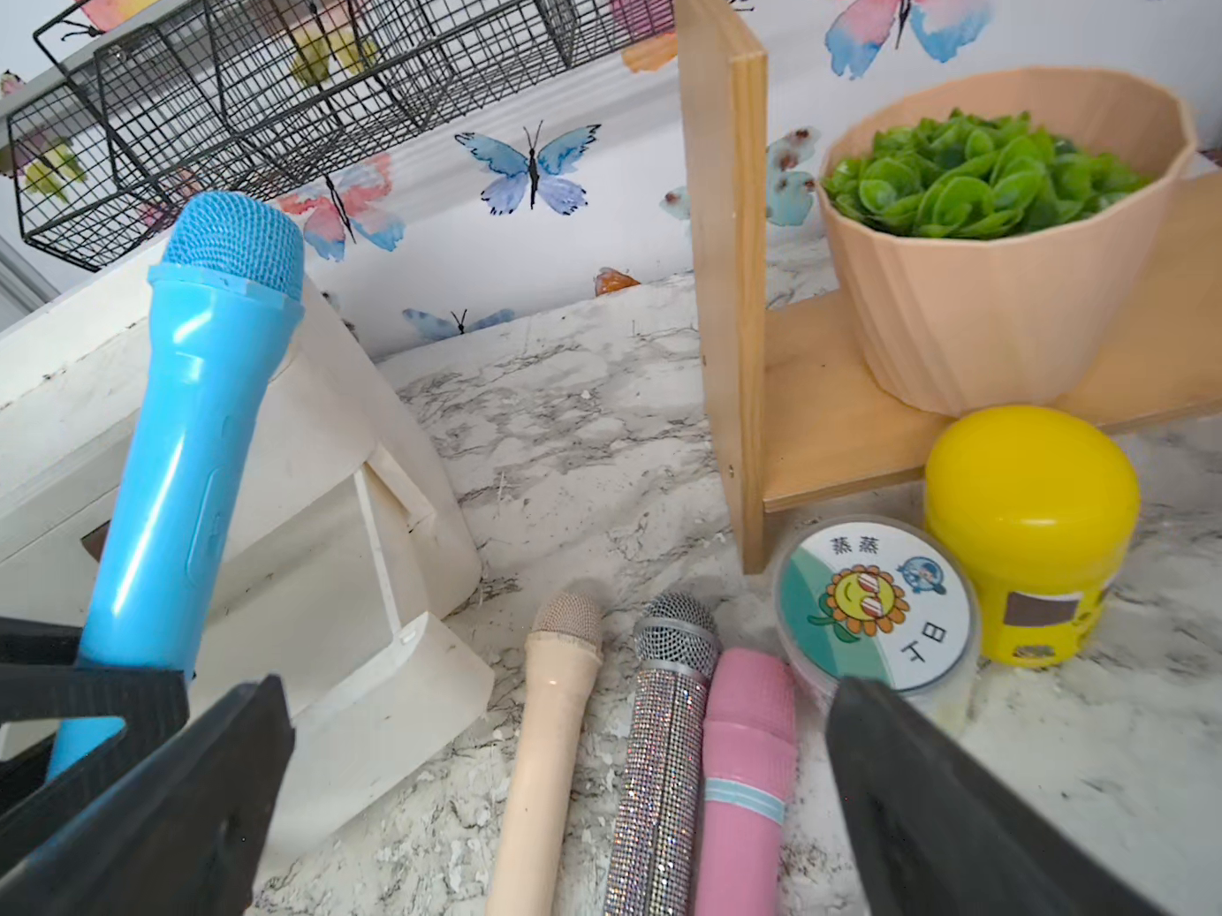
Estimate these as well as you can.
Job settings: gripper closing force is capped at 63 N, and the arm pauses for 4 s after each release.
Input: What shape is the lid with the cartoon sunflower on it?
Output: Round
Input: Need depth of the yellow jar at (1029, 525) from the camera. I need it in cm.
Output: 24.2 cm
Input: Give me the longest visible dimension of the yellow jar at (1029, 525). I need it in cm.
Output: 12.0 cm
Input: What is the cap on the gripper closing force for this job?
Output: 63 N
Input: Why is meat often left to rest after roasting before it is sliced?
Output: Resting helps the meat keep more of its juices when it is cut.
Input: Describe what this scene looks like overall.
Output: Several microphones in different colours are seen on or above a marble-patterned surface, near a white object with an open compartment. To the right are a wooden shelf with a potted green plant, a yellow container and a round container with a cartoon lid. The wall behind is decorated with colourful butterflies, and a black wire basket is at the upper left.
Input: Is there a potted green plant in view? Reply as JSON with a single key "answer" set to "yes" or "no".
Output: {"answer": "yes"}
